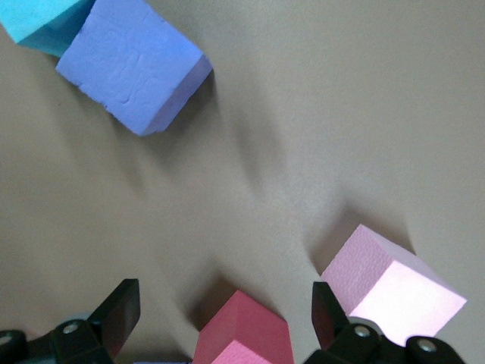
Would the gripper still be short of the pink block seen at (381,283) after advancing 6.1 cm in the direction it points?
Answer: Nope
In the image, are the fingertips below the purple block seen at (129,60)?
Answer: Yep
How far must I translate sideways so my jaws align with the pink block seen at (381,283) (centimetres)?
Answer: 10.0 to the right
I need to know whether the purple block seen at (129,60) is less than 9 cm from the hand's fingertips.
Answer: Nope
